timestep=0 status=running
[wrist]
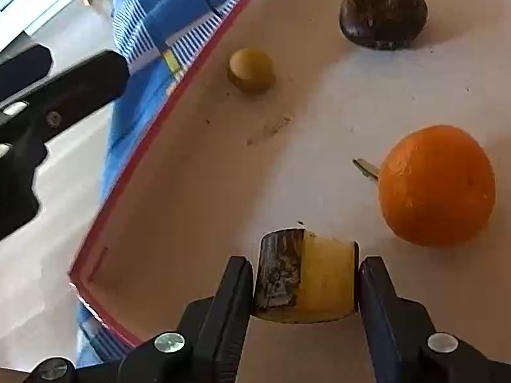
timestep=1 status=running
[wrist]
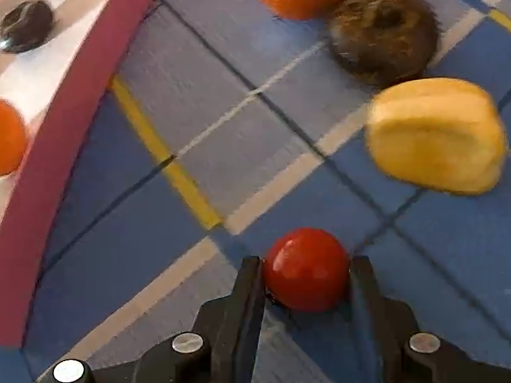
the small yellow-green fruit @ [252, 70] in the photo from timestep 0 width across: 2.4 cm
